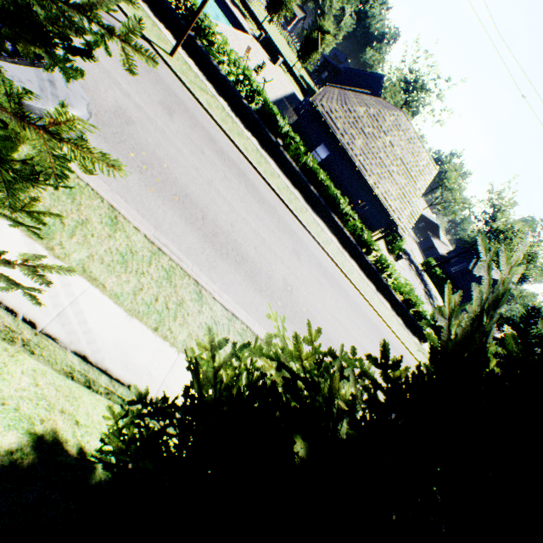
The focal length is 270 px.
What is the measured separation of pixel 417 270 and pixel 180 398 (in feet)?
161

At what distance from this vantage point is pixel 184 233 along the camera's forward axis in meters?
8.04

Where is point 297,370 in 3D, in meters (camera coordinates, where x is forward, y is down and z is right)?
(2.61, 0.95, 0.25)

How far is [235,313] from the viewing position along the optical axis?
7902 millimetres

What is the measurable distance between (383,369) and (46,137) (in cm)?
241

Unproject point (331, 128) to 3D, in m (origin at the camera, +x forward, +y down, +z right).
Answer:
(17.97, -9.46, 3.96)

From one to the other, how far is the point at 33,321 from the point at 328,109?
19.2 metres

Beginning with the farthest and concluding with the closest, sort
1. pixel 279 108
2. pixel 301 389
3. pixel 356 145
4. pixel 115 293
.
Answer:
1. pixel 279 108
2. pixel 356 145
3. pixel 115 293
4. pixel 301 389

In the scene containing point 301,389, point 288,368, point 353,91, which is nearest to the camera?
point 288,368

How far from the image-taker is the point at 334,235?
19078mm

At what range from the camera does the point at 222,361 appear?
7.25 feet

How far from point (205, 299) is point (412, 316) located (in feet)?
66.4

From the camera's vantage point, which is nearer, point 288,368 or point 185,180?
point 288,368

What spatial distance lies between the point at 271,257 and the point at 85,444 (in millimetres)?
8486

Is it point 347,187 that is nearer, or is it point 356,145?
point 356,145

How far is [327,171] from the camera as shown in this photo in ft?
65.1

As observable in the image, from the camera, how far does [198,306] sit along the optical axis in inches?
276

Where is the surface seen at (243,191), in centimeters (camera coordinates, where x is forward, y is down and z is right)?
(1212, -358, -123)

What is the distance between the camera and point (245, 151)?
14141 mm

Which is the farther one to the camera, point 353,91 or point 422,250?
point 422,250

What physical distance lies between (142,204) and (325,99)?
18111 mm

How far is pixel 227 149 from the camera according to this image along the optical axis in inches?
508

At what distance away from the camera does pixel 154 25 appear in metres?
13.1
